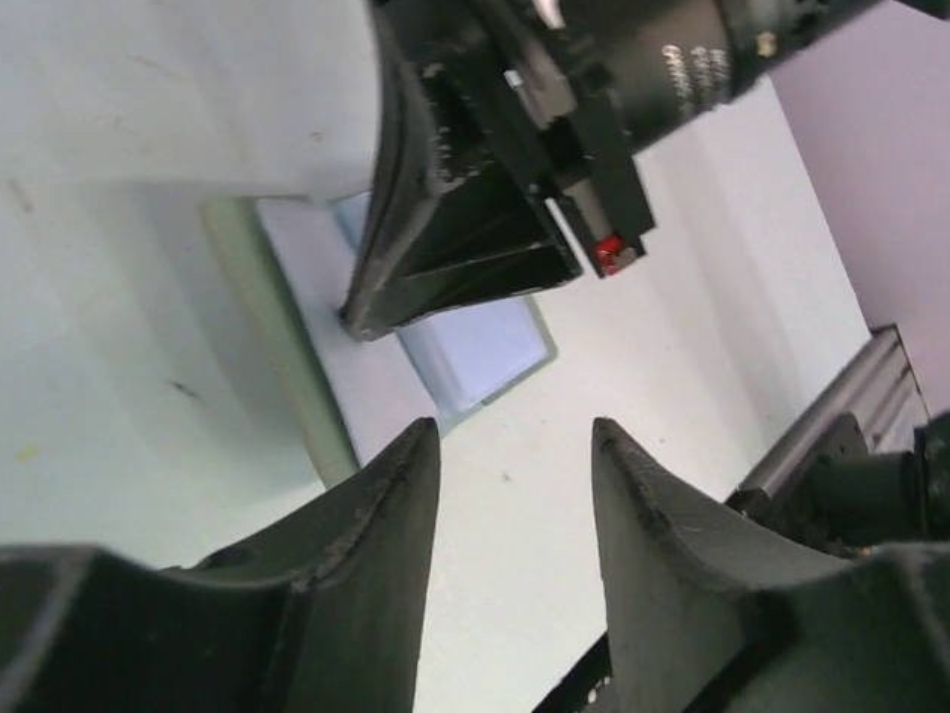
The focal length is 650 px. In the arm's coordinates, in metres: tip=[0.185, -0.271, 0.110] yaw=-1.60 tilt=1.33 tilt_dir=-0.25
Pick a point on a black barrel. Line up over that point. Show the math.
Black barrel: at (677, 62)
Going straight down, the gripper lands at: (313, 486)
Offset right in the picture ≈ 0.009 m
Offset up in the picture ≈ 0.080 m
Picture right, in the arm's axes = (cos(yaw), sin(yaw)) = (cos(-1.60), sin(-1.60)) = (-0.029, -1.000)
Picture up, in the arm's axes = (-sin(yaw), cos(yaw)) = (1.000, -0.029)
Move = offset right * picture right + offset up * picture up = 0.009 * (-0.029, -1.000) + 0.080 * (1.000, -0.029) = (0.080, -0.011) m
Goal = tip + move = (0.185, -0.271) + (0.080, -0.011) = (0.265, -0.282) m
Distance to move = sqrt(0.080^2 + (-0.011)^2) = 0.081 m
Lined up before moving (within 0.02 m)? 0.081 >= 0.02, so no
